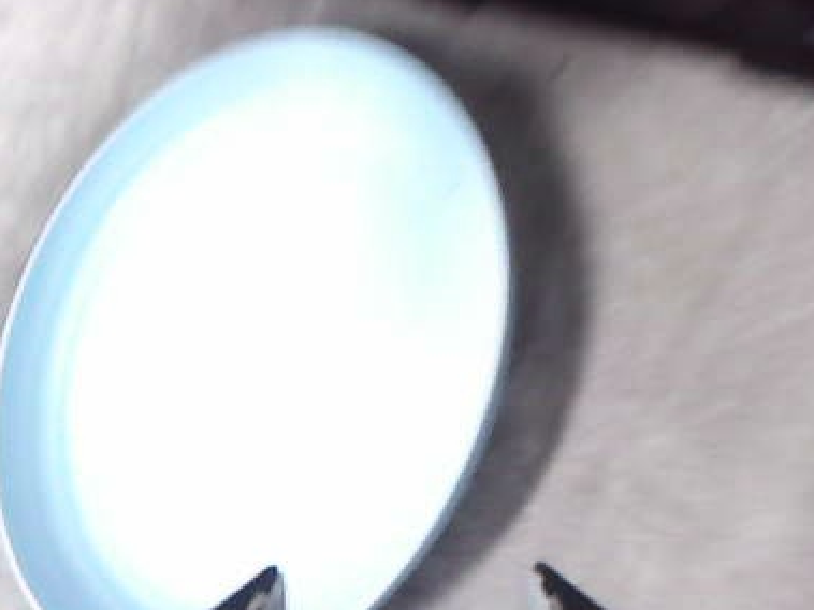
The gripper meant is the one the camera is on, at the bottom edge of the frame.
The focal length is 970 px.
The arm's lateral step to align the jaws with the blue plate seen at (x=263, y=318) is 5 centimeters to the left.
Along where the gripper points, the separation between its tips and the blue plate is 19 centimeters.
